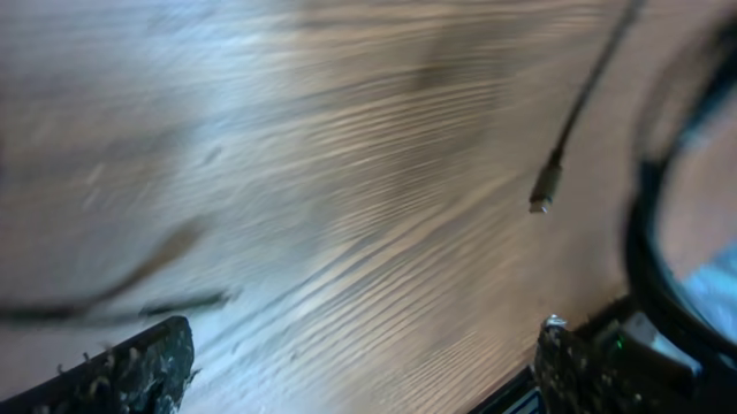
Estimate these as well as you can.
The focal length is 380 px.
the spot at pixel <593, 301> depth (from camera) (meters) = 0.40
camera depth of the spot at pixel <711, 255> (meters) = 0.55
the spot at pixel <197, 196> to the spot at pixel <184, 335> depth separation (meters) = 0.09
